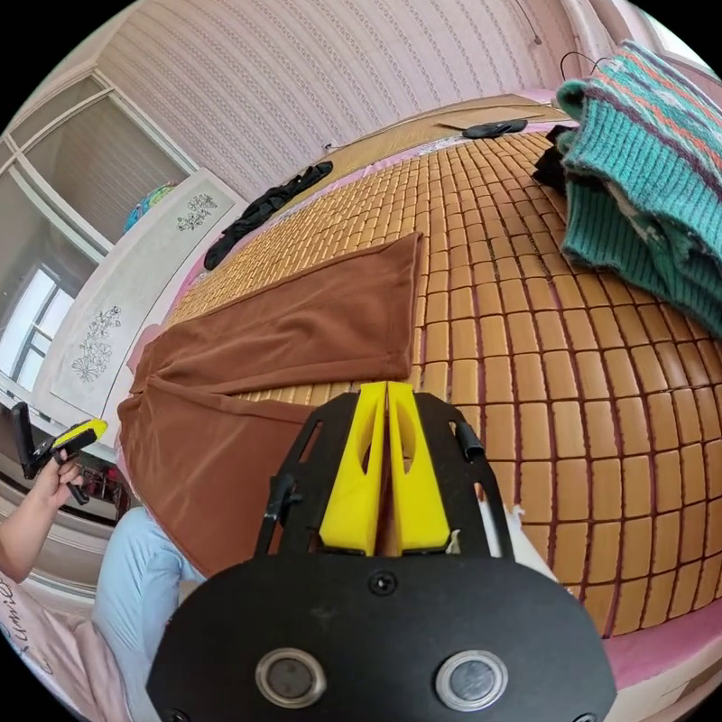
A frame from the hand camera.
> How far away does the point at column 256, row 290 sit from the point where this was shot?
a: 0.252 meters
b: 0.472 meters
b: 0.472 meters
> From where this photo was taken, how far away is the point at column 480, row 398?
a: 0.323 meters
b: 0.154 meters
b: 0.154 meters
> What's the depth to the point at column 461, row 471?
a: 0.011 meters
b: 0.069 meters
c: 0.037 meters
d: 0.020 meters
b: 0.069 meters
